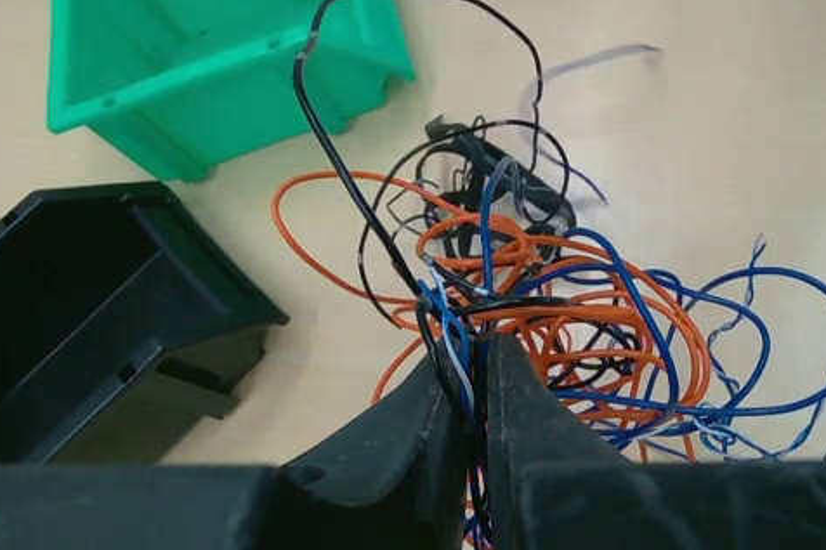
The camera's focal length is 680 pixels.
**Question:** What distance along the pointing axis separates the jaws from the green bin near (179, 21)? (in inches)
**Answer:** Looks like 12.2in.

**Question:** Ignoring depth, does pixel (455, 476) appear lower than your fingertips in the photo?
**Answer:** Yes.

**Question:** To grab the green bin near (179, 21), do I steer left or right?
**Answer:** My answer: left.

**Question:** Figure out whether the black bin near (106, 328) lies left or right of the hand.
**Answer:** Pretty sure it's left.

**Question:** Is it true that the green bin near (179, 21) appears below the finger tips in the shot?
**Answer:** No.

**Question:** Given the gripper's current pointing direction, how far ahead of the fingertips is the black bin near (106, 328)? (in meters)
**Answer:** It's 0.131m.

